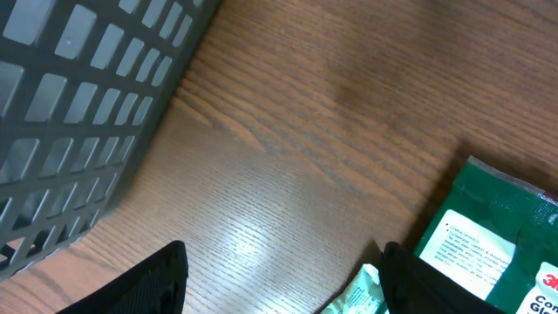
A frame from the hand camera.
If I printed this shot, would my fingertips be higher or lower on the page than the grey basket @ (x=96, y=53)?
lower
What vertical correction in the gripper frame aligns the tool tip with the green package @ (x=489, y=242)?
down by 0.076 m
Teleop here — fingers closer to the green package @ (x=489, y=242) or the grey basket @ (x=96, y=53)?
grey basket
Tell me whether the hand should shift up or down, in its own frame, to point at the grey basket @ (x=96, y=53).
up
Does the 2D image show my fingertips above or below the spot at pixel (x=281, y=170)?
below
